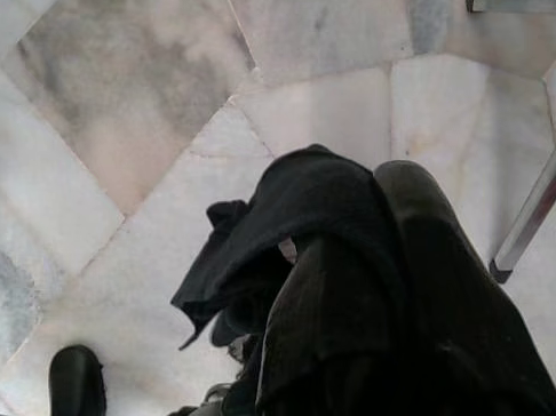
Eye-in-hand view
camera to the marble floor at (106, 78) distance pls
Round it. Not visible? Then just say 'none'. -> 69 centimeters
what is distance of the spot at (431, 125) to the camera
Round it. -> 66 centimeters
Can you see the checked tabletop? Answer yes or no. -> no
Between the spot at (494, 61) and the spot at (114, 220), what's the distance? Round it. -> 60 centimeters
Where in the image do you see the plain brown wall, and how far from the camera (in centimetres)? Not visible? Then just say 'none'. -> none
